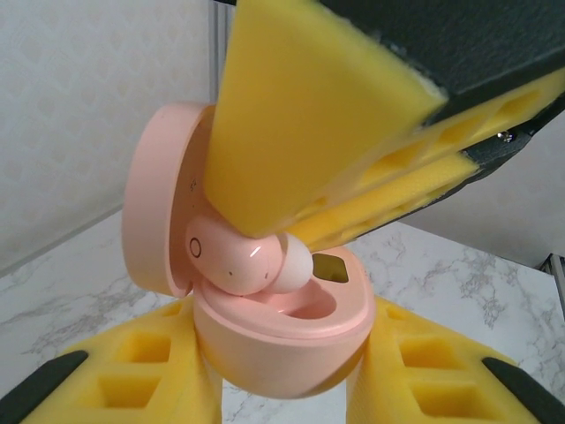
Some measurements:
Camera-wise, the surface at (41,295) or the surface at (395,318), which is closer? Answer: The surface at (395,318)
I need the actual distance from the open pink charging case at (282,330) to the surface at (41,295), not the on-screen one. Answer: 49.9 centimeters
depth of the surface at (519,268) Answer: 58.8 centimeters
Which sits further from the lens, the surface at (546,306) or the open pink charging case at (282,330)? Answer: The surface at (546,306)
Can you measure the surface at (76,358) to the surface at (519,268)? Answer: 69.5 centimeters
